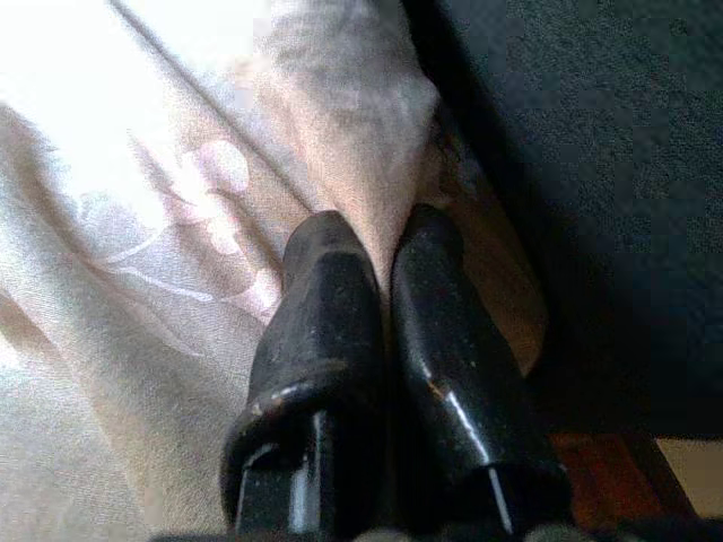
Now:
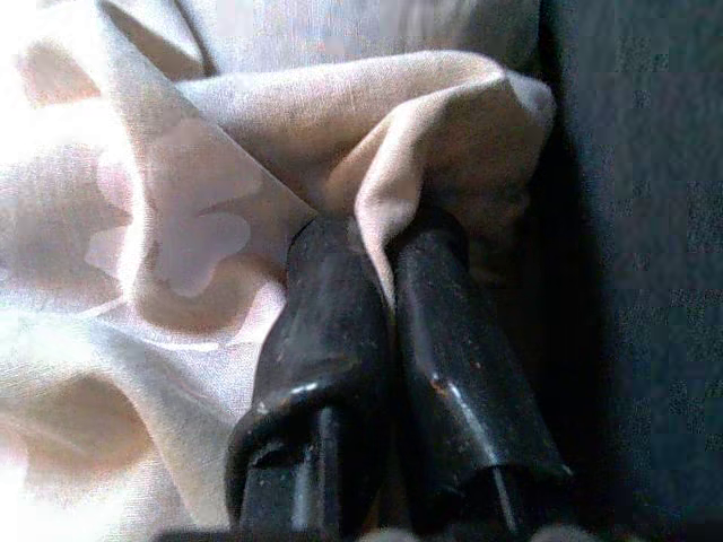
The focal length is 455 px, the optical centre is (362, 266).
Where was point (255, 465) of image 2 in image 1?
on the gripper
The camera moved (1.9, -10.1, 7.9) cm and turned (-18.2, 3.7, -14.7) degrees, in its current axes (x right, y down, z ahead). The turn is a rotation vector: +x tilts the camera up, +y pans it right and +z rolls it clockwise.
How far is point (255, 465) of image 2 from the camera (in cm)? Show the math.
Same point in image 1: it moves with the camera, so can't triangulate
Depth by eye ≈ 5.7 cm
